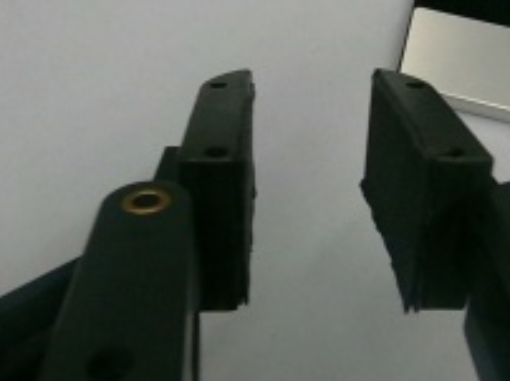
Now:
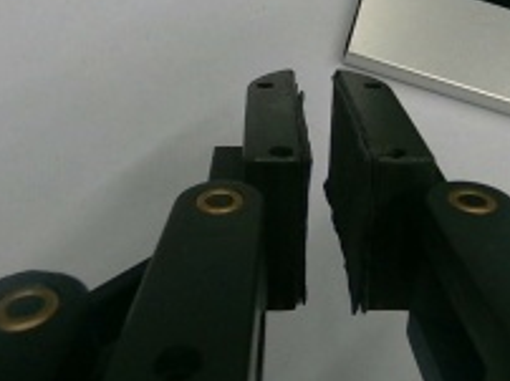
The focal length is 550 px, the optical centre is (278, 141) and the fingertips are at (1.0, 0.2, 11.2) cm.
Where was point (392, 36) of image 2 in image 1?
[438, 67]
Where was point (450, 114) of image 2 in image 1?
[497, 135]
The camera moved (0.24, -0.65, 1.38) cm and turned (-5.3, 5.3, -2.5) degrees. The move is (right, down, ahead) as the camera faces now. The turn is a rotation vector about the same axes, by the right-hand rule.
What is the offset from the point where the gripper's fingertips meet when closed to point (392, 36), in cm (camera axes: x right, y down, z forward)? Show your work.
Match in image 1: (438, 67)
Lens distortion: small
Without the rotation = (438, 67) rotated by (5.3, -5.3, 2.5) degrees = (390, 23)
Shift in y = 23 - 36 = -13 px
Pixels from centre = 23 - 141 = -118 px
Depth = (focal length * move down - pixels from centre * move ahead) / shift = (550 * (-0.65) - (-118) * 1.38) / (-13) = (-357.5 - (-162.84)) / (-13) = -194.66 / (-13) = 15.0 cm
Right of the camera = (x - centre x) * depth / focal length = (392 - 278) * 15.0 / 550 = 3.1 cm
Down from the camera = (y - centre y) * depth / focal length = (36 - 141) * 15.0 / 550 = -2.9 cm
From the fingertips = (right, down, depth) - fingertips = (3.1, -2.9, 15.0) - (1.0, 0.2, 11.2) = (2.1, -3.1, 3.8) cm
Between the fingers? no
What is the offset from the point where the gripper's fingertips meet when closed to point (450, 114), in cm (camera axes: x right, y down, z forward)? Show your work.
Match in image 1: (497, 135)
Lens distortion: small
Without the rotation = (497, 135) rotated by (5.3, -5.3, 2.5) degrees = (442, 93)
Shift in y = 93 - 114 = -21 px
Pixels from centre = 93 - 141 = -48 px
Depth = (focal length * move down - pixels from centre * move ahead) / shift = (550 * (-0.65) - (-48) * 1.38) / (-21) = (-357.5 - (-66.24)) / (-21) = -291.26 / (-21) = 13.9 cm
Right of the camera = (x - centre x) * depth / focal length = (450 - 278) * 13.9 / 550 = 4.3 cm
Down from the camera = (y - centre y) * depth / focal length = (114 - 141) * 13.9 / 550 = -0.7 cm
From the fingertips = (right, down, depth) - fingertips = (4.3, -0.7, 13.9) - (1.0, 0.2, 11.2) = (3.3, -0.9, 2.7) cm
Between the fingers? no
